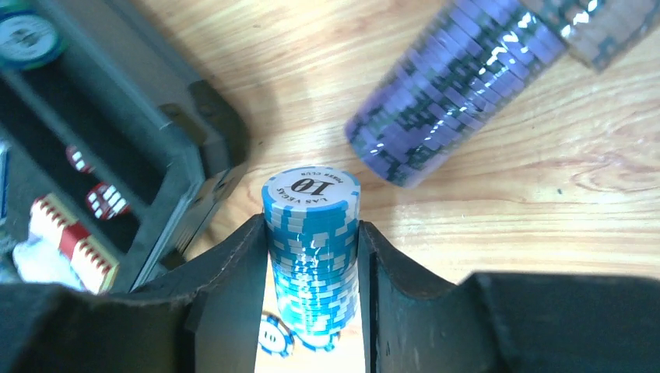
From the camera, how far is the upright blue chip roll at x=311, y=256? Around 0.127 m.
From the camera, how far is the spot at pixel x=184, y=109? Around 0.155 m.
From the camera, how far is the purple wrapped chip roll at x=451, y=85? Around 0.106 m.
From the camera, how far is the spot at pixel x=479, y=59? Around 0.099 m.
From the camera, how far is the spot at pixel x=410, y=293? Around 0.064 m.
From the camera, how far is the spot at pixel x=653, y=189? Around 0.123 m.
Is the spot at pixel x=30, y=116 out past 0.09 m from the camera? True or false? True.
